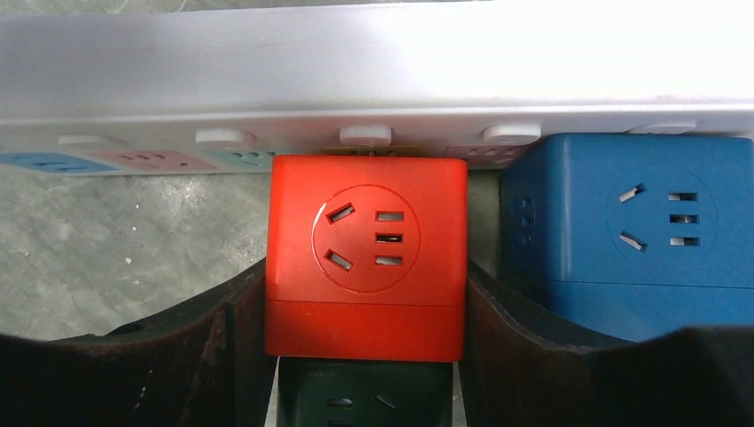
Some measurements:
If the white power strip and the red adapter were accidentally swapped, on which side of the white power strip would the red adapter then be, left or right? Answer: left
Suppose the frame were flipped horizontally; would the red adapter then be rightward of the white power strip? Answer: no
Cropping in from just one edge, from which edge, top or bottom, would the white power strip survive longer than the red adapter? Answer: bottom
